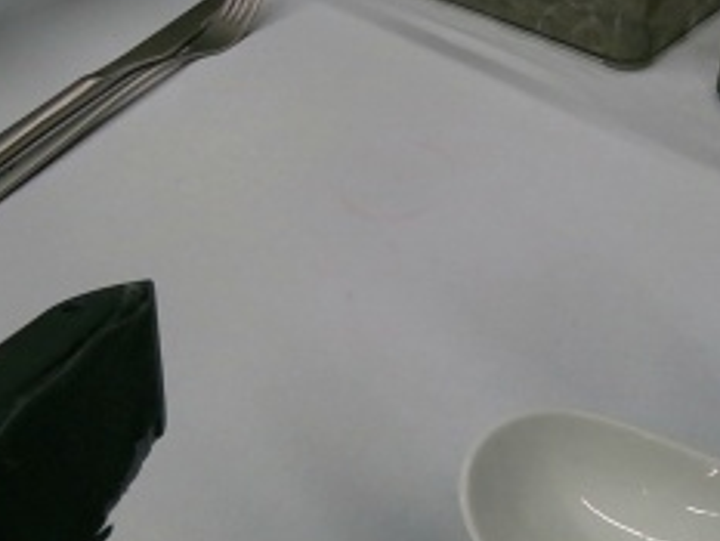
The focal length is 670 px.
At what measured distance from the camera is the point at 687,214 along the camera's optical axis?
0.621ft

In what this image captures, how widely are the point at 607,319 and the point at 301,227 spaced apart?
0.334 ft

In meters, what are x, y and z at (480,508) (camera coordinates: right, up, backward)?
(0.023, -0.045, -0.128)

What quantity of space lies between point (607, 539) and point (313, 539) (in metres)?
0.06

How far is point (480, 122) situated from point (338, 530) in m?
0.15

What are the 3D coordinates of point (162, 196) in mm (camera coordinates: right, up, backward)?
(-71, 27, -250)

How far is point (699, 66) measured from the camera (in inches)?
9.20

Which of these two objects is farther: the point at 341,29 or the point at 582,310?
the point at 341,29

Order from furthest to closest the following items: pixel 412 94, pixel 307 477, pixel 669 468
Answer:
1. pixel 412 94
2. pixel 307 477
3. pixel 669 468

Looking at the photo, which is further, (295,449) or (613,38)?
(613,38)

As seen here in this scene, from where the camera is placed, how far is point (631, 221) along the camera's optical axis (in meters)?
0.19

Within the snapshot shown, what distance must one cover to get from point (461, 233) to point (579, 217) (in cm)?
3.6

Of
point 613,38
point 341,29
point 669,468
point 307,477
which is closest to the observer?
point 669,468

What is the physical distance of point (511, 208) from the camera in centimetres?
20.7

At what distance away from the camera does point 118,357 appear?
0.251 ft

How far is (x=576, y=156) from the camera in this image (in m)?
0.22

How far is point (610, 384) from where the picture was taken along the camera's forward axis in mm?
160

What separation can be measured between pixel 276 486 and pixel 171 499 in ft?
0.09

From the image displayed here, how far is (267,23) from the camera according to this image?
328mm

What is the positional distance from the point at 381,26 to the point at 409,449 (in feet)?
0.68

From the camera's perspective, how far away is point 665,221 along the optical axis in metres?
0.19

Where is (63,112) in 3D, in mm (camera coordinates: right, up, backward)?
(-127, 68, -297)

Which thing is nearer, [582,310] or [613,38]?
[582,310]
